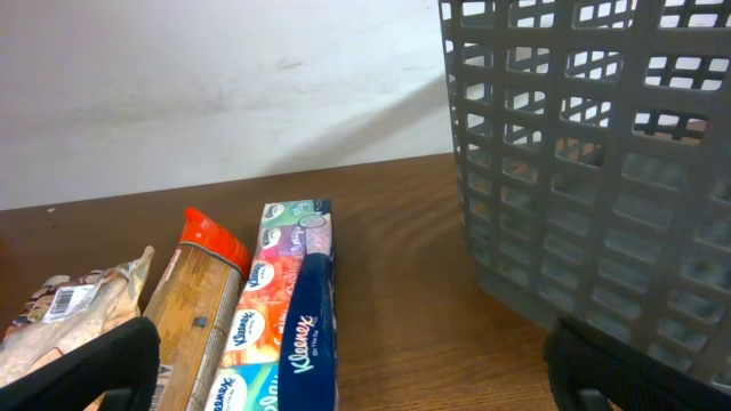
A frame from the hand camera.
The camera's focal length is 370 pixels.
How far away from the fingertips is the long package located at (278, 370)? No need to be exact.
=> roughly 6 inches
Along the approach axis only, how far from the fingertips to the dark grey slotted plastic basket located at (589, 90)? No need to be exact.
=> roughly 4 inches
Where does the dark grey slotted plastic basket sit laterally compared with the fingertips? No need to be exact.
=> 4 inches to the right
